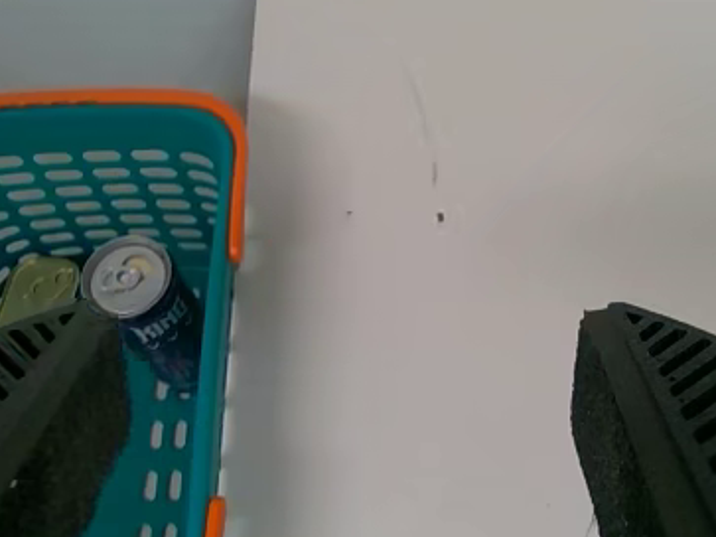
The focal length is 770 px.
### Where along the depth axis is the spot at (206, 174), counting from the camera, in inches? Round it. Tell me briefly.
Looking through the camera, the spot at (206, 174) is about 21 in away.

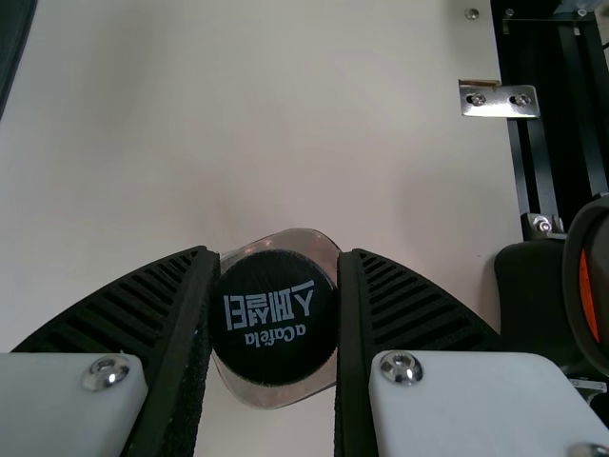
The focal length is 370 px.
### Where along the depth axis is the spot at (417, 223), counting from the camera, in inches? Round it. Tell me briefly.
Looking through the camera, the spot at (417, 223) is about 12 in away.

